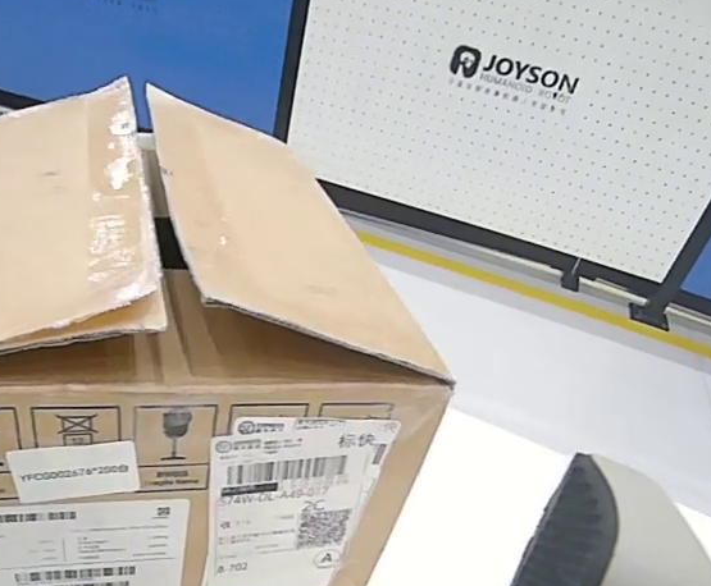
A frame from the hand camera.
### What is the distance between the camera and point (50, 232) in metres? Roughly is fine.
0.3 m

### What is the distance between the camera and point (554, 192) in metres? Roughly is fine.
2.3 m

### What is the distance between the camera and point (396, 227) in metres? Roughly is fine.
2.5 m

